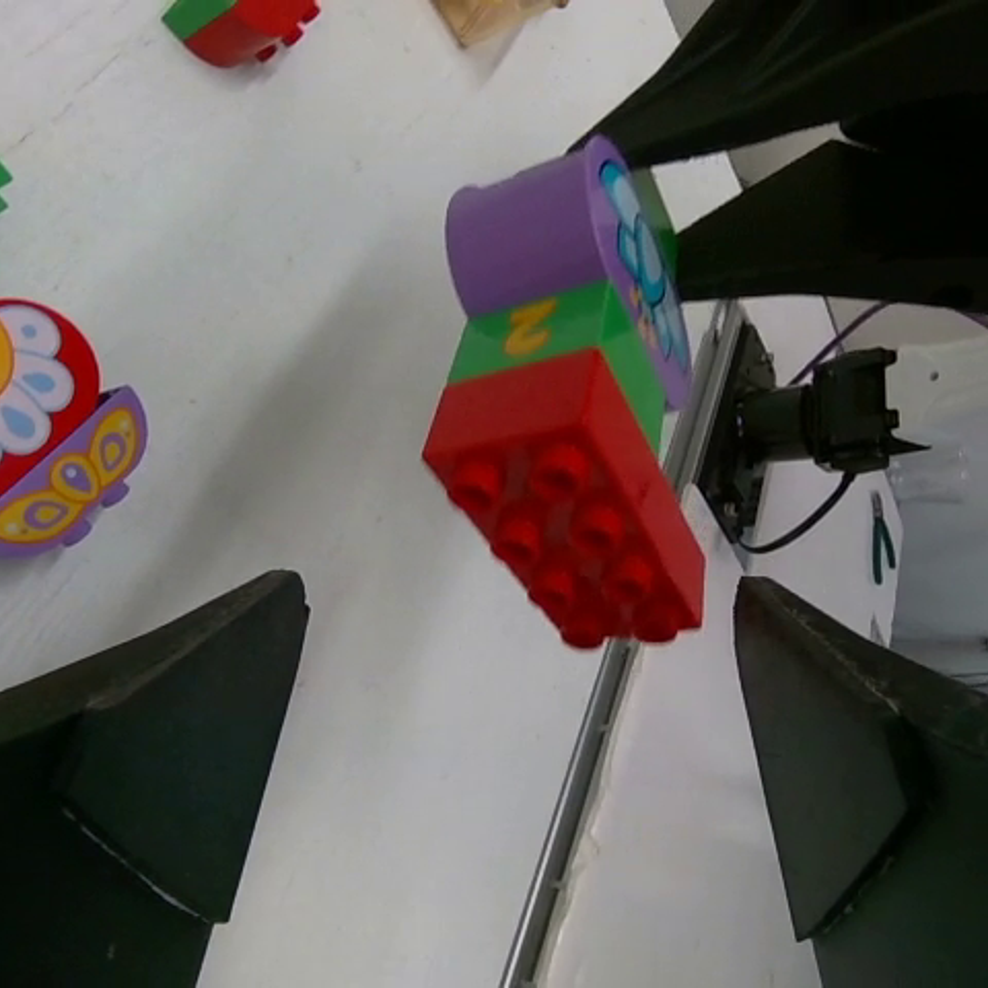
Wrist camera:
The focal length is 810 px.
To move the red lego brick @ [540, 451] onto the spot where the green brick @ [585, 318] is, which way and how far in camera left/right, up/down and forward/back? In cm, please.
0.8 cm right, 2.5 cm up, 1.2 cm forward

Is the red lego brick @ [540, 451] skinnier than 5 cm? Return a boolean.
true

